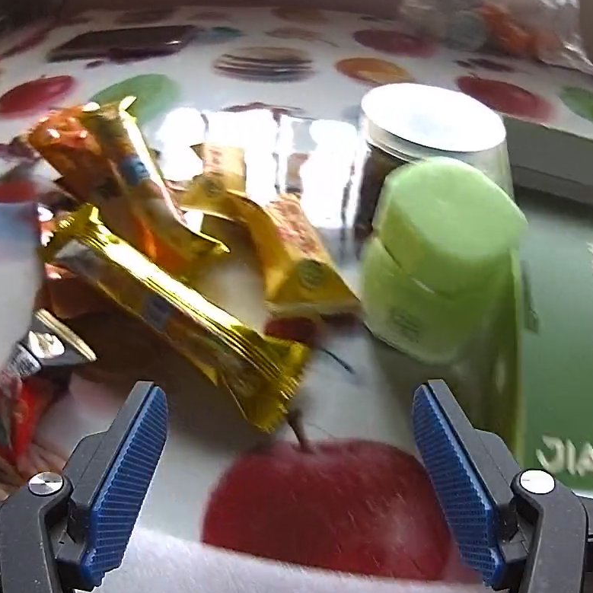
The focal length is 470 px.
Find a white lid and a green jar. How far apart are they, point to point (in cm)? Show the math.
White lid: at (408, 118), depth ≈ 20.8 cm
Green jar: at (446, 224), depth ≈ 14.9 cm
Difference in the image plane ≈ 5.6 cm
Depth difference = 20.8 - 14.9 = 5.9 cm
Distance = √(difference in the image plane² + depth difference²) = √(5.6² + 5.9²) = 8.1 cm
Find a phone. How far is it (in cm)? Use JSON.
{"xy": [125, 42], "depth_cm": 45.4}
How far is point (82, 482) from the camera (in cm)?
7.3
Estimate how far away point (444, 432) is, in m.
0.090
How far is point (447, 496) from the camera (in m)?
0.087
